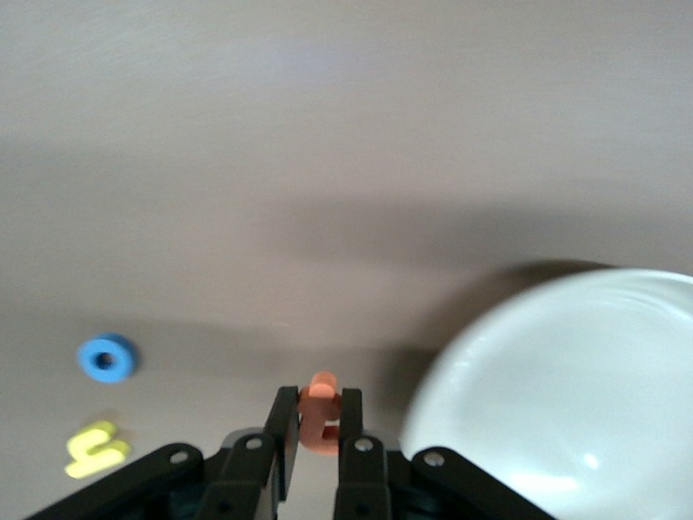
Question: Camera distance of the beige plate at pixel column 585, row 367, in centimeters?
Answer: 21.9cm

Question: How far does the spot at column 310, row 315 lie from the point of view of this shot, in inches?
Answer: 8.3in

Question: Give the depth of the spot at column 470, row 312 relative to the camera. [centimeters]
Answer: 21.1cm

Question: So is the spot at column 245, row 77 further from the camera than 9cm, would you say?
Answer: Yes

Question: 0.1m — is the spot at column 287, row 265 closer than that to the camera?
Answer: No

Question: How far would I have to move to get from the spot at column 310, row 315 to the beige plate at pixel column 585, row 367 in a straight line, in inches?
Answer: 5.8in

